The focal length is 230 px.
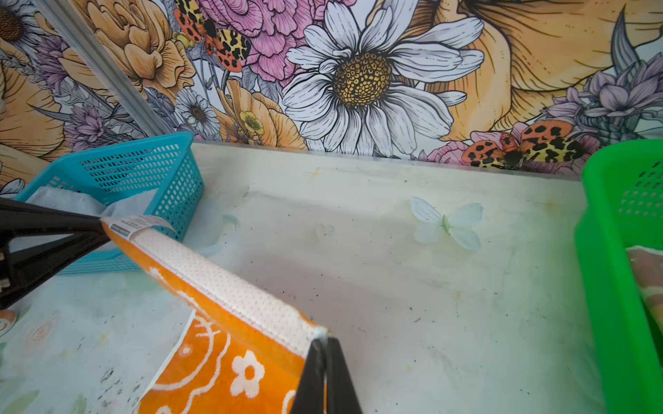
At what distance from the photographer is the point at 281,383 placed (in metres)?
0.275

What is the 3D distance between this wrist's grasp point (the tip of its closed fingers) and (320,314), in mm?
229

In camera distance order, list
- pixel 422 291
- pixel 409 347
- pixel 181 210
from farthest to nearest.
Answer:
pixel 181 210, pixel 422 291, pixel 409 347

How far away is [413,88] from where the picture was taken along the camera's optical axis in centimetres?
36.5

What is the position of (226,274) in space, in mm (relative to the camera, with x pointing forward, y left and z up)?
(148, 63, -33)

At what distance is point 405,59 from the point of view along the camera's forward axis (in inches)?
13.36

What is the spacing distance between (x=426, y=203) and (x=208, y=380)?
1.272 feet

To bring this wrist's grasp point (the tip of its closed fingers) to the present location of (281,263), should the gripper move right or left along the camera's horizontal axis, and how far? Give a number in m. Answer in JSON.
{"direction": "left", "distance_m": 0.067}

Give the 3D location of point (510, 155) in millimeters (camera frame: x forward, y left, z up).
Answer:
(387, -309, 100)

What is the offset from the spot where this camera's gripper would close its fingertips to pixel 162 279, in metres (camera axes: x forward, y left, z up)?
(0.073, 0.116, 0.010)

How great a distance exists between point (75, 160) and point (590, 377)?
88.9 centimetres

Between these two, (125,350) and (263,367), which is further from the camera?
(125,350)

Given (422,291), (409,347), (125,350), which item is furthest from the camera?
(125,350)

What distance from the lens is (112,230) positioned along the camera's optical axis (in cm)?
19.5

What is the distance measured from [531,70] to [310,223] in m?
0.359

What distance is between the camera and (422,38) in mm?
314

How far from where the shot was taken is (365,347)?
0.280 m

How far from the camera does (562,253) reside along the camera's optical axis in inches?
11.58

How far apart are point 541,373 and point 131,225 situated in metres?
0.414

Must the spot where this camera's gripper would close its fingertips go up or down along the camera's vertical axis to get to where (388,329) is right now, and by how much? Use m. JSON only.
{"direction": "down", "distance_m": 0.077}

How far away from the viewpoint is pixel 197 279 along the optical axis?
0.148 metres

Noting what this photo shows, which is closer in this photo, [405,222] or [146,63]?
[405,222]

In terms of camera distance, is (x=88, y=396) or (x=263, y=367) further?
(x=88, y=396)

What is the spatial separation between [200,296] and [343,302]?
20.9cm

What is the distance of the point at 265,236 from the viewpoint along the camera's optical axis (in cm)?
40.6

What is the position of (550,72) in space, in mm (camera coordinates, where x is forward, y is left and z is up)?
(291, -282, 172)

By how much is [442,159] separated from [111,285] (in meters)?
0.642
